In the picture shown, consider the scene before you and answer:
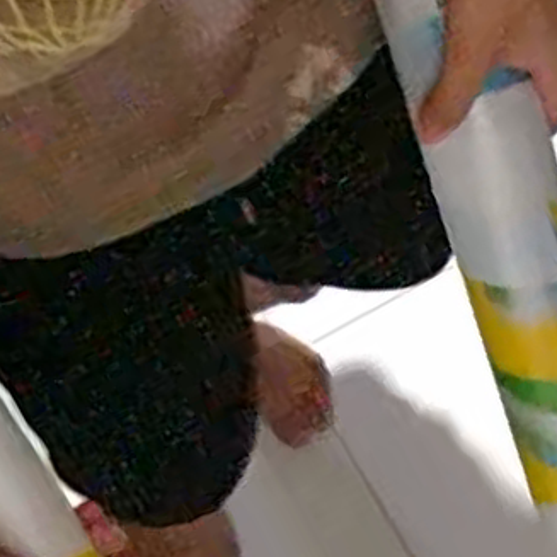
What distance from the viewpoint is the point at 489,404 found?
4.120ft

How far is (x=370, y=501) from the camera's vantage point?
1.265 metres

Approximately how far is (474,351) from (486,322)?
0.659 metres

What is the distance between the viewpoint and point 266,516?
4.247 ft

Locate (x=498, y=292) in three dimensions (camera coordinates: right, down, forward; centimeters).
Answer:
(12.3, 0.8, 59.9)

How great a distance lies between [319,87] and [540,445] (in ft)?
0.821

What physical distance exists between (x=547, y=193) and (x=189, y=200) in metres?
0.203

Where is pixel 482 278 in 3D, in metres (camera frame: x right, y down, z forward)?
(0.114, 0.000, 0.595)

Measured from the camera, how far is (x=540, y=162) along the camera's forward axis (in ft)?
1.900

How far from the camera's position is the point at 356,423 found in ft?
4.227

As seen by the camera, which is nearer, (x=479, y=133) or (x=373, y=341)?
(x=479, y=133)

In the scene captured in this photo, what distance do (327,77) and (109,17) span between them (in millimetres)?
216

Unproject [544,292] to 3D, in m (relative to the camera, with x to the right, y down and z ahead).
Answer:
(0.147, 0.007, 0.588)

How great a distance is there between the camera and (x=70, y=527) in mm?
503

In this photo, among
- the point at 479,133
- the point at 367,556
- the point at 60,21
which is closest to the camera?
the point at 60,21

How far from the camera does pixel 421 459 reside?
1.269 meters

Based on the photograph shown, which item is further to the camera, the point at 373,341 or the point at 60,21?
the point at 373,341

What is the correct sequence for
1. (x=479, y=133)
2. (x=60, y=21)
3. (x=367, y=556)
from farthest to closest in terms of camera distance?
(x=367, y=556)
(x=479, y=133)
(x=60, y=21)

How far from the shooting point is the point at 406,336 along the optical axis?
130.1cm

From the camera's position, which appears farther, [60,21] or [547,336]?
[547,336]

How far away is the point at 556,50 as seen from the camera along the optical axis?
1.823 feet

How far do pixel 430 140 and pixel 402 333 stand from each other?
0.744 metres

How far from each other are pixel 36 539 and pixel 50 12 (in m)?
0.237
